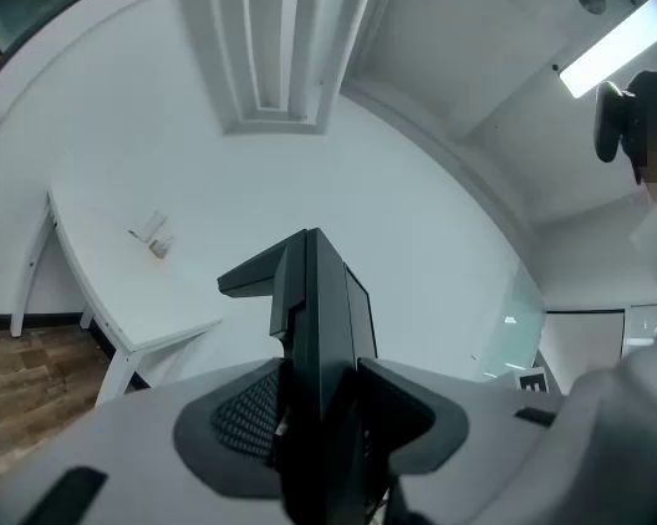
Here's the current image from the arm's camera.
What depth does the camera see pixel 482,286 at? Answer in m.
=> roughly 1.179 m
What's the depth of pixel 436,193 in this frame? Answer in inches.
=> roughly 48.5 in
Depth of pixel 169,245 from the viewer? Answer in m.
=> roughly 0.818 m
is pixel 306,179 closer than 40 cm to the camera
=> nope
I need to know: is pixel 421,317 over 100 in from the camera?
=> nope
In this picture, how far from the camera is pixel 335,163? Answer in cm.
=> roughly 108.9 cm
